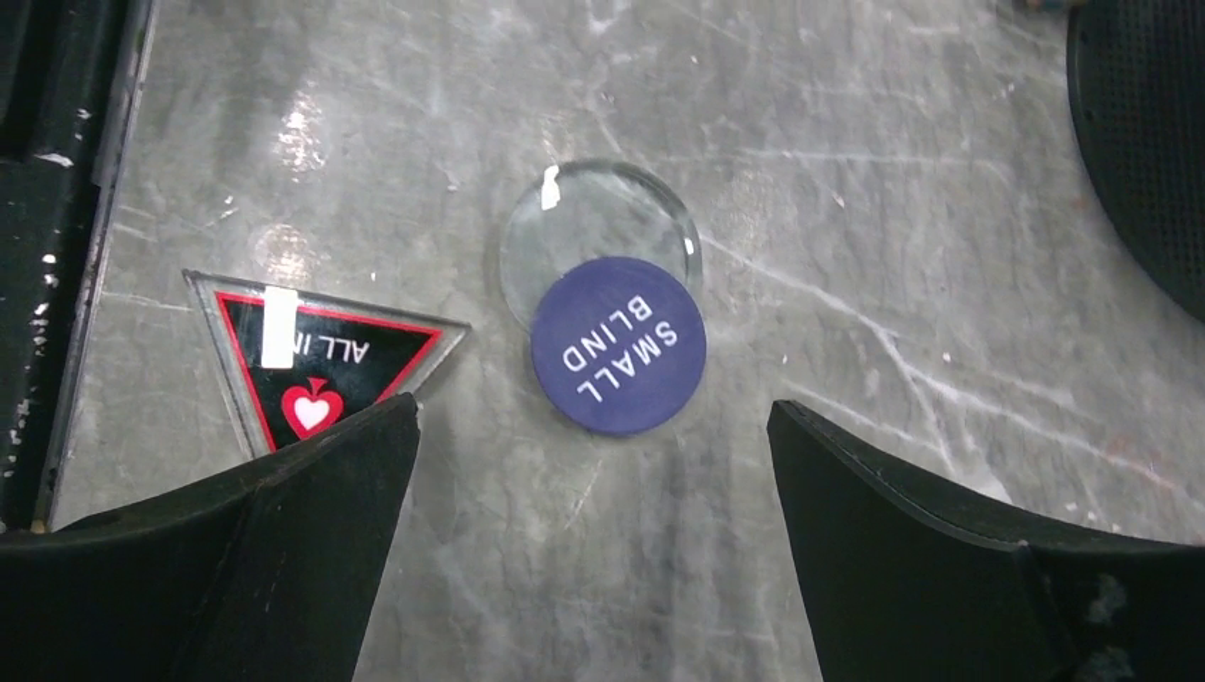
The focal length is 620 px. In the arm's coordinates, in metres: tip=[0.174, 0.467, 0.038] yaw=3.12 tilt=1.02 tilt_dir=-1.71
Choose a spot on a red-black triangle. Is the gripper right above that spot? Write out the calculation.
Red-black triangle: pixel (357, 354)
Going straight down, the gripper lands at: (582, 415)
Gap right in the picture ≈ -0.058 m
Gap up in the picture ≈ 0.015 m
Picture right, in the arm's axes = (cos(yaw), sin(yaw)) = (cos(3.12), sin(3.12)) = (-1.000, 0.022)
Picture up, in the arm's axes = (-sin(yaw), cos(yaw)) = (-0.022, -1.000)
Move = gap right * picture right + gap up * picture up = -0.058 * (-1.000, 0.022) + 0.015 * (-0.022, -1.000) = (0.058, -0.016) m
Goal = tip + move = (0.174, 0.467) + (0.058, -0.016) = (0.232, 0.451) m
Length of the move = sqrt(0.058^2 + (-0.016)^2) = 0.060 m
Lined up (within 0.02 m)? 0.060 >= 0.02, so no
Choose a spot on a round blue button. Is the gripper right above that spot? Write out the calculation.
Round blue button: pixel (617, 326)
Going straight down, the gripper lands at: (582, 415)
Gap right in the picture ≈ 0.009 m
Gap up in the picture ≈ 0.023 m
Picture right, in the arm's axes = (cos(yaw), sin(yaw)) = (cos(3.12), sin(3.12)) = (-1.000, 0.022)
Picture up, in the arm's axes = (-sin(yaw), cos(yaw)) = (-0.022, -1.000)
Move = gap right * picture right + gap up * picture up = 0.009 * (-1.000, 0.022) + 0.023 * (-0.022, -1.000) = (-0.010, -0.023) m
Goal = tip + move = (0.174, 0.467) + (-0.010, -0.023) = (0.164, 0.444) m
Length of the move = sqrt((-0.010)^2 + (-0.023)^2) = 0.025 m
Lined up (within 0.02 m)? 0.025 >= 0.02, so no
